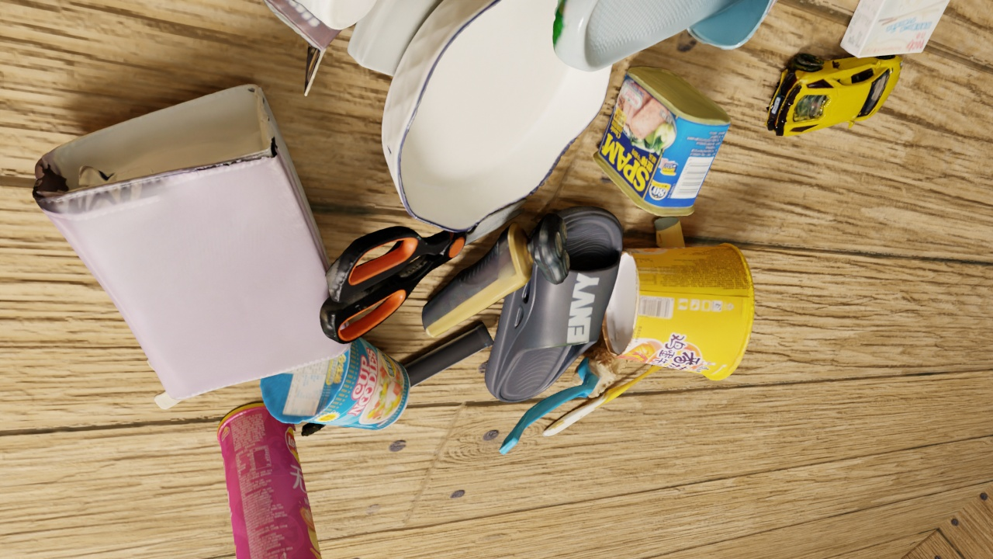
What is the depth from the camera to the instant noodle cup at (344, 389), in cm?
64.0
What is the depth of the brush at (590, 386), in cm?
73.1
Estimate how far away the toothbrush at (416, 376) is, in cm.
71.3
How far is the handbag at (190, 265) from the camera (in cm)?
49.0
